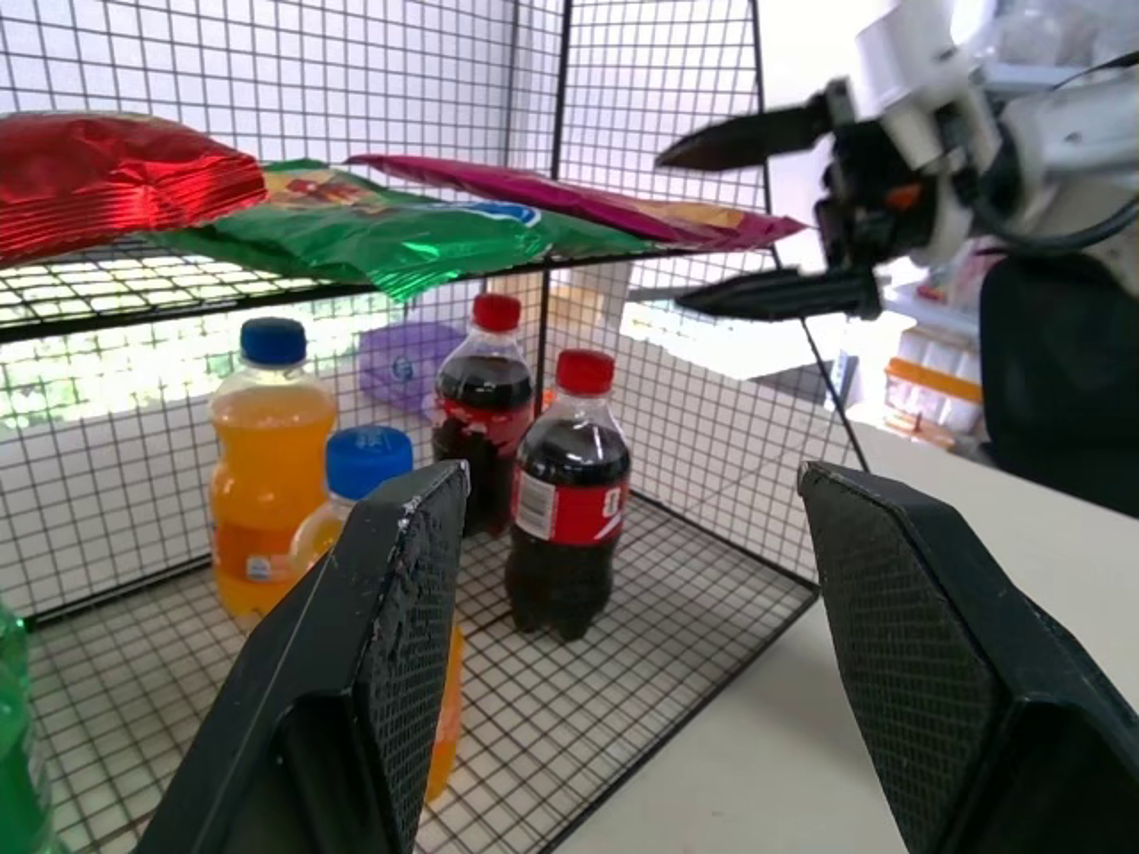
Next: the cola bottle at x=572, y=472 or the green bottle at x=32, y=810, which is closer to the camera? the green bottle
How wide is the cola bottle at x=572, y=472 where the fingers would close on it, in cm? 5.5 cm
